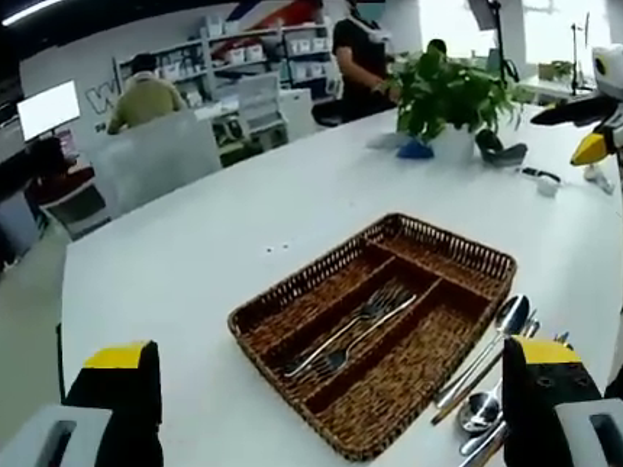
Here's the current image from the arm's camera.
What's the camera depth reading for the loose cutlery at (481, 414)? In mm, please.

232mm.

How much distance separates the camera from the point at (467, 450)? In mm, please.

228mm.

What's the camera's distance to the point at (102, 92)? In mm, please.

3233mm.

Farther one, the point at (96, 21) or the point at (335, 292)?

The point at (96, 21).

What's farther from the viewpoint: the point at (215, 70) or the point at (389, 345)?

The point at (215, 70).

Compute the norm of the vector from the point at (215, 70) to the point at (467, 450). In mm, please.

4865mm.

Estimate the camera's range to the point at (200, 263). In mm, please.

590mm.

